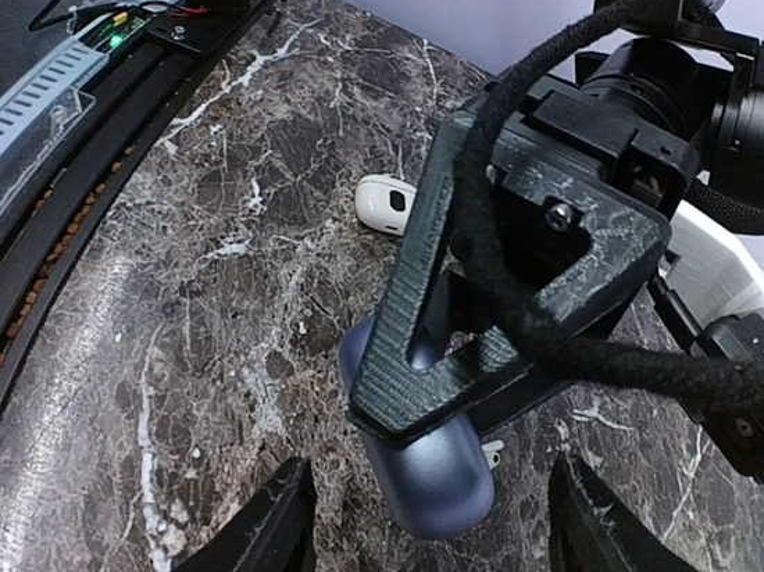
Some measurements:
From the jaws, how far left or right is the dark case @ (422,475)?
Left by 0.002m
